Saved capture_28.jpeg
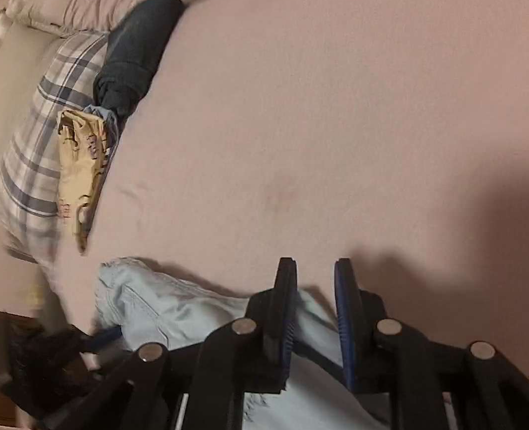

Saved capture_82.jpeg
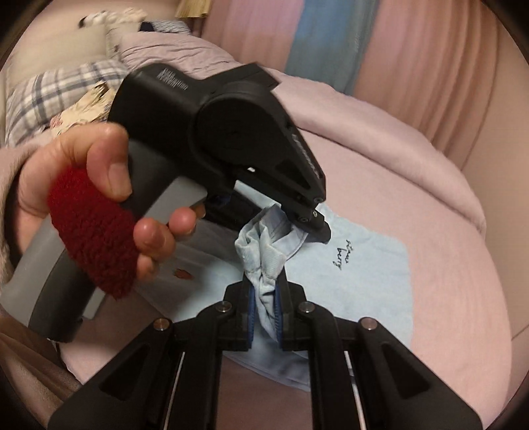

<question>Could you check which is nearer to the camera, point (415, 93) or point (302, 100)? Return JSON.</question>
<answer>{"answer": "point (302, 100)"}</answer>
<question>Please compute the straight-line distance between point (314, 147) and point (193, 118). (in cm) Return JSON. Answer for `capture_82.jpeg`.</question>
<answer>{"answer_cm": 41.9}</answer>
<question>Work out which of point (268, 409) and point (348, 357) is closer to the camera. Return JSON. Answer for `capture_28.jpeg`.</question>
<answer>{"answer": "point (348, 357)"}</answer>
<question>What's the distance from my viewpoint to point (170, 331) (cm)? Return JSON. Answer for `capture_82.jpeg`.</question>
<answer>{"answer_cm": 6.2}</answer>
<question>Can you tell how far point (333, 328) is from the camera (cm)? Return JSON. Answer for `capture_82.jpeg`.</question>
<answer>{"answer_cm": 6.3}</answer>
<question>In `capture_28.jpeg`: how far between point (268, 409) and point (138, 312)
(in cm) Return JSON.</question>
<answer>{"answer_cm": 13.4}</answer>
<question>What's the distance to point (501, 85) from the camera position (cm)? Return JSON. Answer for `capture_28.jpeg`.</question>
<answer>{"answer_cm": 11.8}</answer>
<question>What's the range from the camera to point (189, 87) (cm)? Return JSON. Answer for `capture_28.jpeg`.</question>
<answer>{"answer_cm": 34.2}</answer>
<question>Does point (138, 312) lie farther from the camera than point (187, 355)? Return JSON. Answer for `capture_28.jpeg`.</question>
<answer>{"answer": true}</answer>
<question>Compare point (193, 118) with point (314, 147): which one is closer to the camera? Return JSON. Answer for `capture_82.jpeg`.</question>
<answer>{"answer": "point (193, 118)"}</answer>
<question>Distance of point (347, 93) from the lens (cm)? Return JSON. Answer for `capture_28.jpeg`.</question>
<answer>{"answer_cm": 18.5}</answer>
